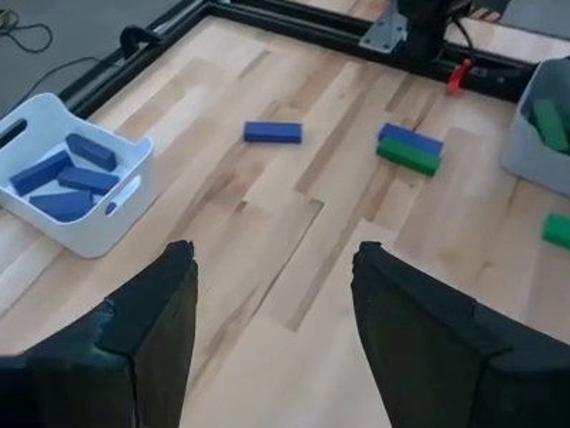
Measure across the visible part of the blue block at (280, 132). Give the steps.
Physical size ≈ 7.6 cm
Edges: (244, 131), (302, 133)
Apparent size = √((302 - 244)² + (133 - 131)²) = 58 px
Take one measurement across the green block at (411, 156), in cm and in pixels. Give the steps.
Physical size ≈ 7.4 cm
Edges: (378, 144), (438, 167)
Apparent size = √((438 - 378)² + (167 - 144)²) = 64 px
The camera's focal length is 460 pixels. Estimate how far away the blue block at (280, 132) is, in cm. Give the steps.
Depth = focal length × physical size / apparent size = 460 × 7.6 / 58 = 60.3 cm
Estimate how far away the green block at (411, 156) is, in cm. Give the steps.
Depth = focal length × physical size / apparent size = 460 × 7.4 / 64 = 53.2 cm
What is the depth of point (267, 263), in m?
0.494
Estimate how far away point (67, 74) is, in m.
2.184
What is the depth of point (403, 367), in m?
0.079
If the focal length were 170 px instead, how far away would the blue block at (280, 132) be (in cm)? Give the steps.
Depth = focal length × physical size / apparent size = 170 × 7.6 / 58 = 22.3 cm
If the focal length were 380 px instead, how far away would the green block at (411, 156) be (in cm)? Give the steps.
Depth = focal length × physical size / apparent size = 380 × 7.4 / 64 = 43.9 cm
